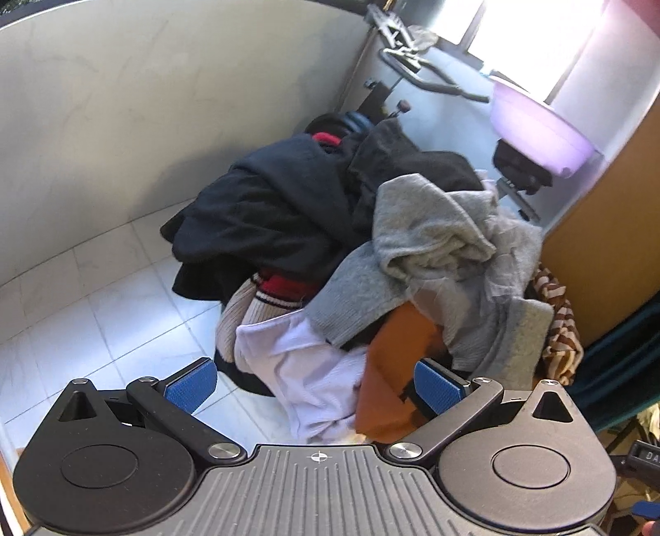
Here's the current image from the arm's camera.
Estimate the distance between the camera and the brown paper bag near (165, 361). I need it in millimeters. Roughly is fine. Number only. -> Can't see any brown paper bag.
From where the camera sits, does the point at (555, 236) lie nearer than the point at (482, 349)? (yes/no) -> No.
Find any black garments and give the pixel. -> (263, 214)
Please give distance of the point at (383, 159) from the point at (192, 291). I need it in millimeters. Roughly is fine. Number only. -> 371
